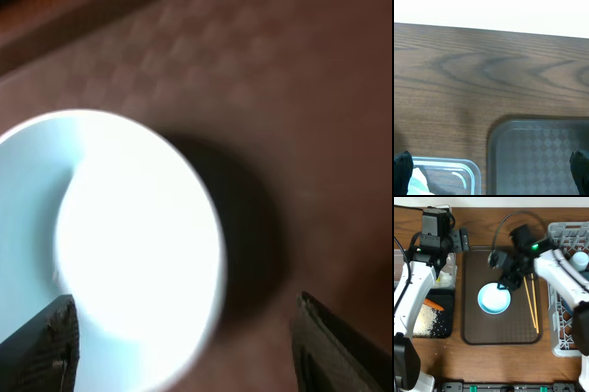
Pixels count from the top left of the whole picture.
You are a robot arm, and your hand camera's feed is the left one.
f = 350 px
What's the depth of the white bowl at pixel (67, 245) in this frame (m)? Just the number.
0.182
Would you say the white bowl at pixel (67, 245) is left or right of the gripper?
left
